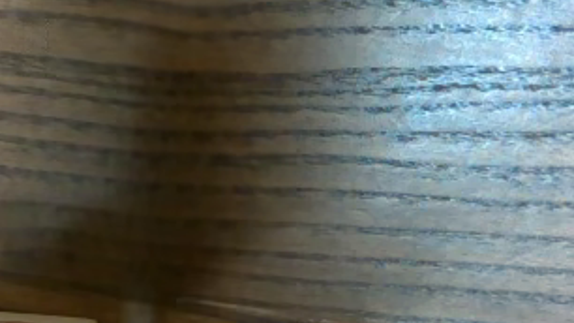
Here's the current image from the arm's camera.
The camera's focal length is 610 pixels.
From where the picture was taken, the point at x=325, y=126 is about 0.102 m away.
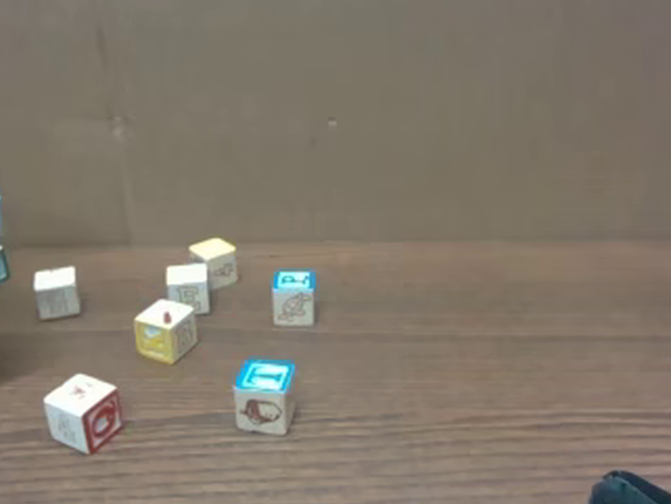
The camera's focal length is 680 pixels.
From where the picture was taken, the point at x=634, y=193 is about 0.635 m away.
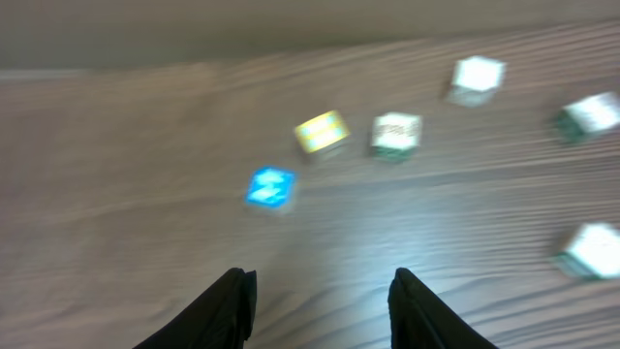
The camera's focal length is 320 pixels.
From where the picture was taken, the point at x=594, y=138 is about 0.292 m away.
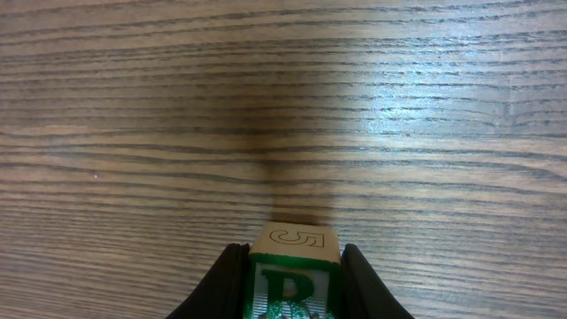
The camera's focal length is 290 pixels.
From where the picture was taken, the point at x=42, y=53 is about 0.140 m away.
